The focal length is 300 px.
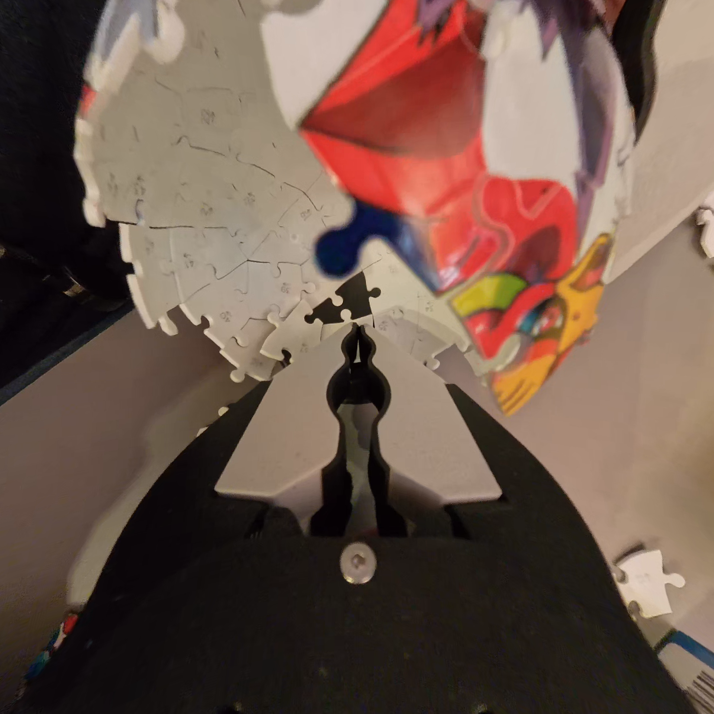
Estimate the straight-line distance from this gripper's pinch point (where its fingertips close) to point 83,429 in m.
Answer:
0.15

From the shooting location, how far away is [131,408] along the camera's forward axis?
0.515 feet

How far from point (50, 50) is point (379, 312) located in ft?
0.53

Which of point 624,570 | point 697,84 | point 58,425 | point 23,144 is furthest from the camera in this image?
point 58,425

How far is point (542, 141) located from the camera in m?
0.03

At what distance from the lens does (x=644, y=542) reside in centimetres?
13.8

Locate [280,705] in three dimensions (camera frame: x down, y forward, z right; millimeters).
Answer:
(43, 37, -9)

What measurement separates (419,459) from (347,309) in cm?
9.6

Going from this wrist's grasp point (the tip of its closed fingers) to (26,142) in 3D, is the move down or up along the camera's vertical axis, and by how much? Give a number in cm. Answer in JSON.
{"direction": "up", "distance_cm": 6.7}

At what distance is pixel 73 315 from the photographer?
6.42 inches

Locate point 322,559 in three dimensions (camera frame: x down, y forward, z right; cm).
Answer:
(3.4, 5.0, -0.6)

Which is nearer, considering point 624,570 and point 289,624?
point 289,624

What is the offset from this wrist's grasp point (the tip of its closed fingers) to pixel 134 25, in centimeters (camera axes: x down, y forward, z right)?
(-2.6, -11.5, -2.8)

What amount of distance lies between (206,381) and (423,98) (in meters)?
0.16

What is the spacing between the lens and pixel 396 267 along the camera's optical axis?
145mm

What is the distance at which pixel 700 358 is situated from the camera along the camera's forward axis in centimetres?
15.4

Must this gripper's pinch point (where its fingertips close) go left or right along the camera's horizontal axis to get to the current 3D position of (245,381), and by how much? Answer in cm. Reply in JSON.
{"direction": "left", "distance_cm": 5.9}

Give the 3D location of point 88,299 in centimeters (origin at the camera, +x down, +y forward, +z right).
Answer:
(-3.0, 15.5, -13.9)

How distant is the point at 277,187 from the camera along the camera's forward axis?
0.398ft

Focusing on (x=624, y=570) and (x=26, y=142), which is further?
(x=624, y=570)

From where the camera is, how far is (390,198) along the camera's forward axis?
0.03 metres

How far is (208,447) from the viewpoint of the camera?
7.4cm

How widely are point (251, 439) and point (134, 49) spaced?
0.234 feet

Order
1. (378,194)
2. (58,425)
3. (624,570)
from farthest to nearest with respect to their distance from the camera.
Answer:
(58,425) → (624,570) → (378,194)

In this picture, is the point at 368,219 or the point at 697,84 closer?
the point at 368,219

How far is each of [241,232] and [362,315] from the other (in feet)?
0.21

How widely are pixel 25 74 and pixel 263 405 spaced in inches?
5.86
